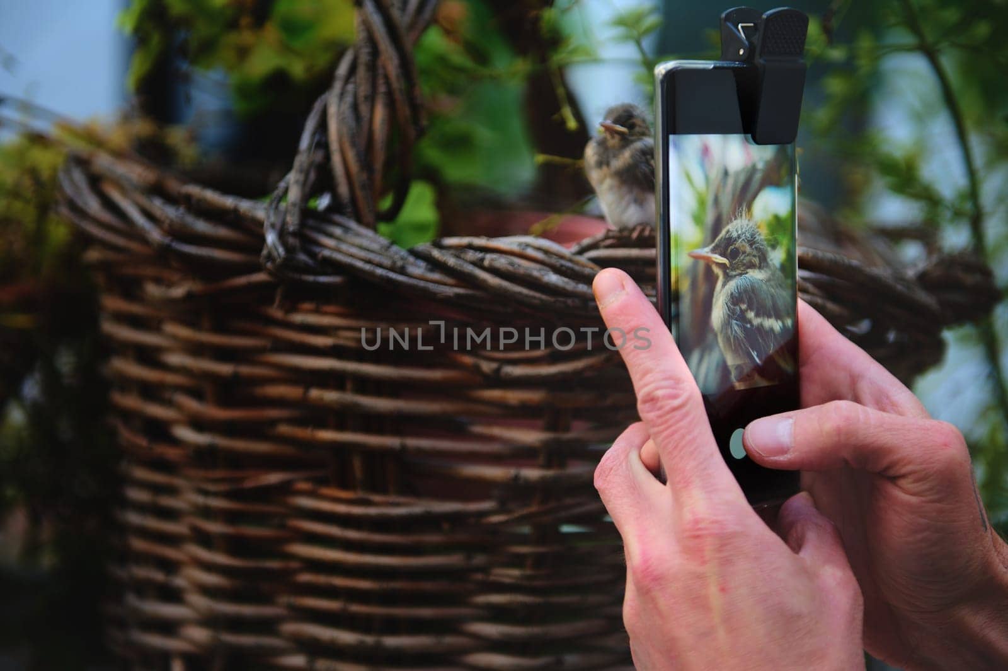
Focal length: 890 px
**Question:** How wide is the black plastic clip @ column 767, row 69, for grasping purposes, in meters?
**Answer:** 0.022 m, roughly.

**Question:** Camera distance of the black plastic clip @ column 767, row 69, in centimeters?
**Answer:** I'd estimate 28.3 cm.

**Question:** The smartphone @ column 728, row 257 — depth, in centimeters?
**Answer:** 29.3 cm, roughly.

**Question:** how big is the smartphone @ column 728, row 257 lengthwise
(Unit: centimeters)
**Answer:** Maybe 14.6 cm.

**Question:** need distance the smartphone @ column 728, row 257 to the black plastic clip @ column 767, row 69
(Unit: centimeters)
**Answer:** It's about 6.1 cm.

